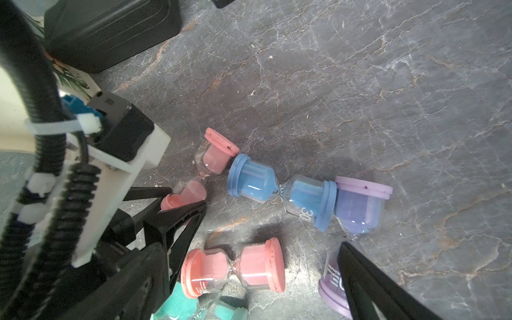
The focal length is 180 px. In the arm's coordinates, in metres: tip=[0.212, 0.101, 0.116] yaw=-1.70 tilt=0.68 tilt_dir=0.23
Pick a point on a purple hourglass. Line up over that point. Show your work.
Purple hourglass: at (360, 208)
Where the gripper would land: (280, 221)
Offset right in the picture ≈ 0.071 m
Offset up in the picture ≈ 0.018 m
Picture right, in the arm's axes = (cos(yaw), sin(yaw)) = (cos(-1.70), sin(-1.70)) = (-0.129, -0.992)
Picture up, in the arm's axes = (-sin(yaw), cos(yaw)) = (0.992, -0.129)
Move = offset right · picture right + offset up · picture up = 0.071 · (-0.129, -0.992) + 0.018 · (0.992, -0.129) = (0.009, -0.073) m
New position = tip + move = (0.212, 0.101) + (0.009, -0.073) = (0.221, 0.028) m
Distance to move = √(0.009² + (-0.073)²) = 0.074 m
Lined up before the move (within 0.02 m)? 0.074 ≥ 0.02, so no
